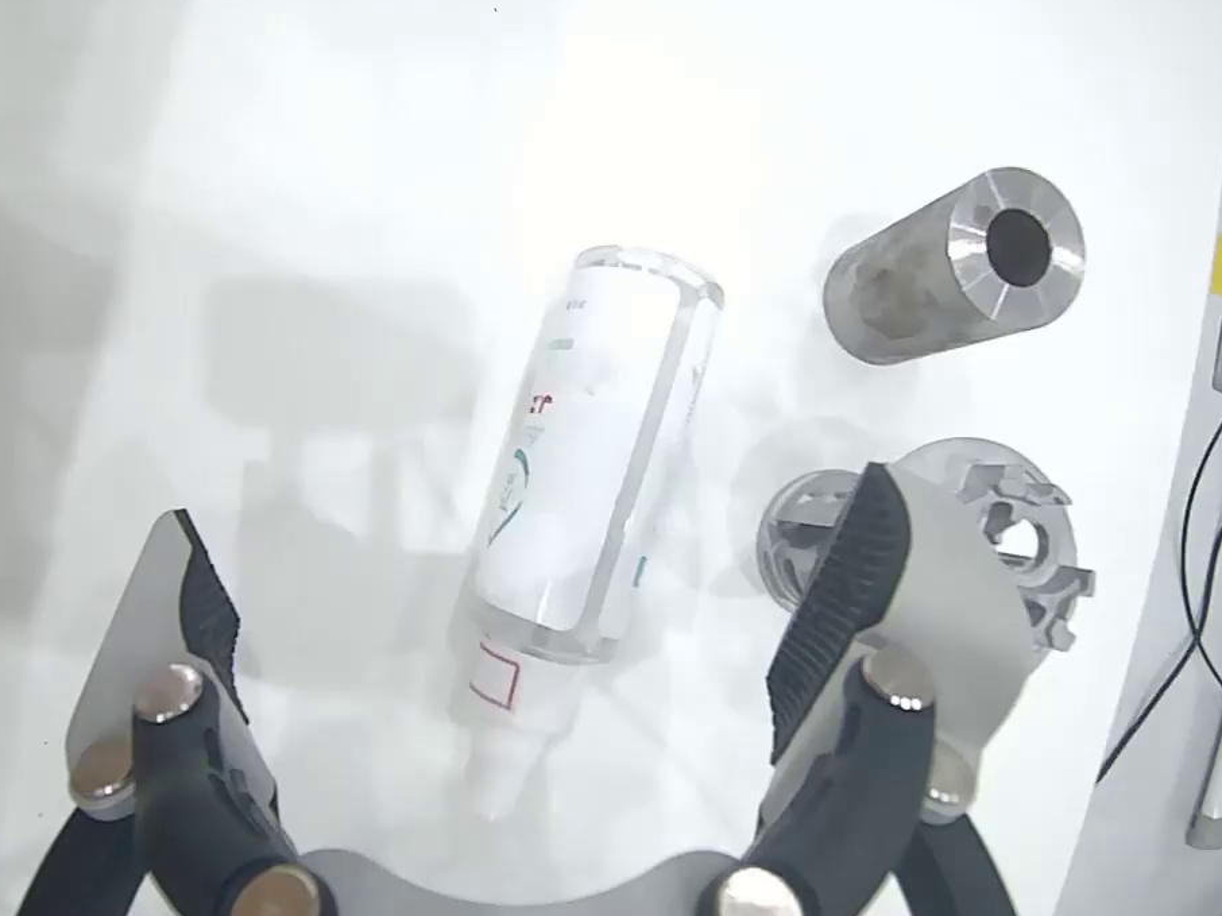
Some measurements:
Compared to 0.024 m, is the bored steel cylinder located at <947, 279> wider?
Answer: yes
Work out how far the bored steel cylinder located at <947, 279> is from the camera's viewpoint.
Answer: 5.7 in
